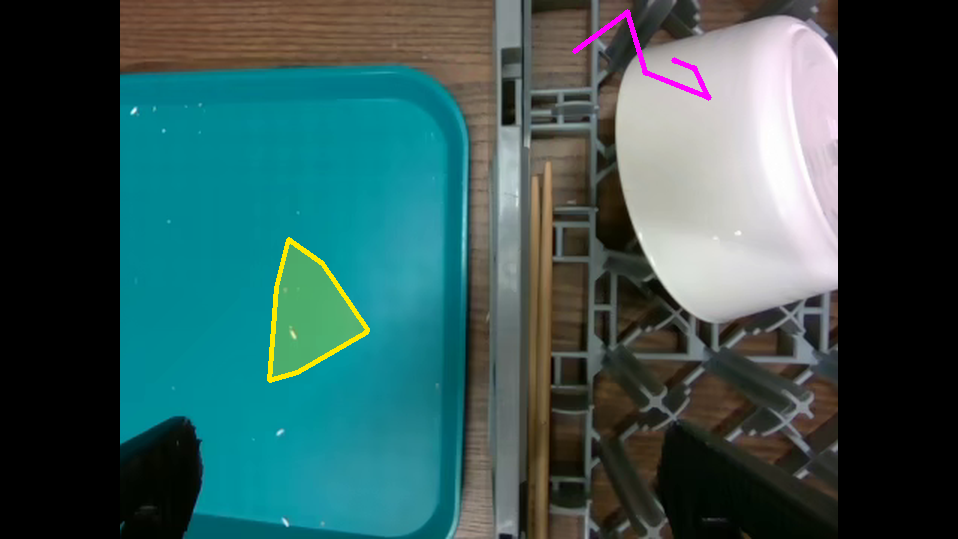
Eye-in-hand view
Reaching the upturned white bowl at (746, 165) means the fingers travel 99 millimetres right, 38 millimetres up and 79 millimetres forward.
